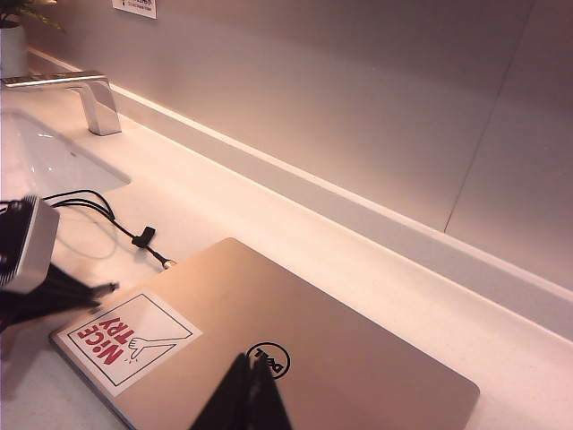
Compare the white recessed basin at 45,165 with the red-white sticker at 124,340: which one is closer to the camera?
The red-white sticker.
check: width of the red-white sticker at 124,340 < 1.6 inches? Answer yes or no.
No.
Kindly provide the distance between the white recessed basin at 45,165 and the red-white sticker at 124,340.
Approximately 44.7 centimeters.
